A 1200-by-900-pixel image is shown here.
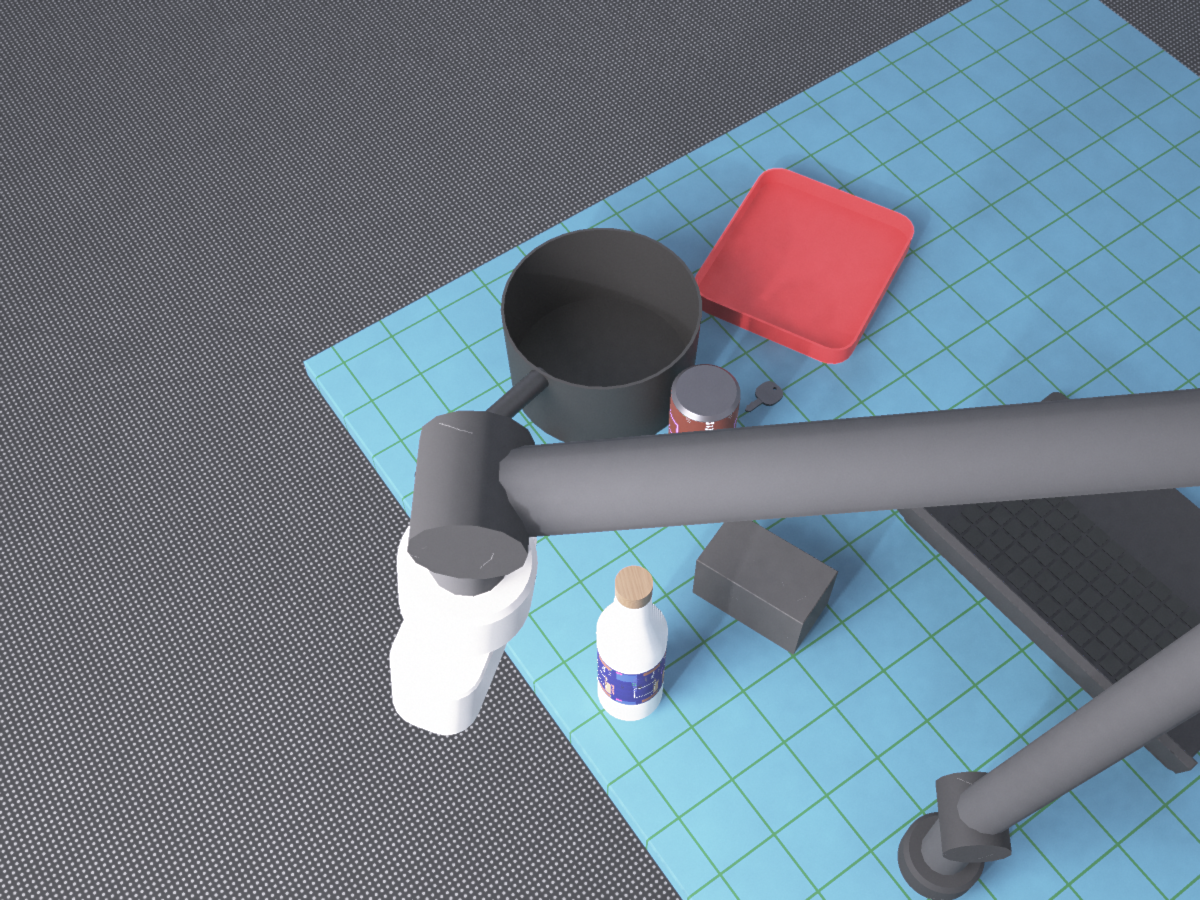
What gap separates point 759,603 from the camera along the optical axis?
1.228m

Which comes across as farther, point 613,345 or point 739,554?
point 613,345

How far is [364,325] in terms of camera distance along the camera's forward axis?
8.030 feet

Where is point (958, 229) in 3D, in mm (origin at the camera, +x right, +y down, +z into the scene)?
(408, -251, 1532)

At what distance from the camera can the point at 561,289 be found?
1451mm

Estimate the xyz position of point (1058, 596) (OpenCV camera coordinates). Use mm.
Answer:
(437, 139, 1283)

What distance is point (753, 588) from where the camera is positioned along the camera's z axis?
122.5 cm

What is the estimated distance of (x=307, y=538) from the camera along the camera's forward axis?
2.225 meters

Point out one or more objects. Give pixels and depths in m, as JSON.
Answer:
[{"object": "bottle", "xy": [631, 648], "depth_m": 1.106}, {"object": "box", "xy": [763, 582], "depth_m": 1.228}]

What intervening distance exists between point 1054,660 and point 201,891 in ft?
4.201

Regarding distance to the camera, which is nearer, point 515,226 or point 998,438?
point 998,438

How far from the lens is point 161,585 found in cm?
218.3

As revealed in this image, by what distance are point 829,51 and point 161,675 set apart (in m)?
1.798

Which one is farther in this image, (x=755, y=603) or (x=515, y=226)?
(x=515, y=226)

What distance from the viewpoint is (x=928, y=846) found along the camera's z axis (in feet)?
3.658

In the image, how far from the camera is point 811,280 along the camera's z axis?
1492 mm

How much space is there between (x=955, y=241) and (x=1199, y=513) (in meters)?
0.403

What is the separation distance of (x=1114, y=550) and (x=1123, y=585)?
0.123 ft
